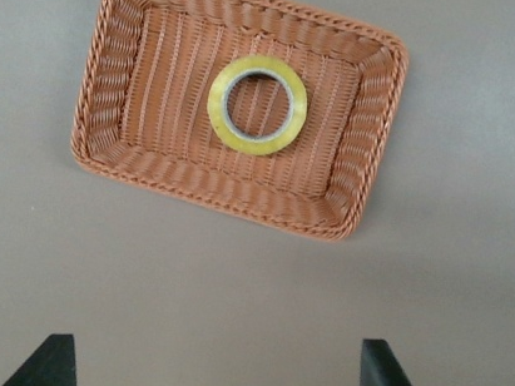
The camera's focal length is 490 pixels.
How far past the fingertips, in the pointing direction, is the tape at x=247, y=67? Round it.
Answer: 0.40 meters forward.
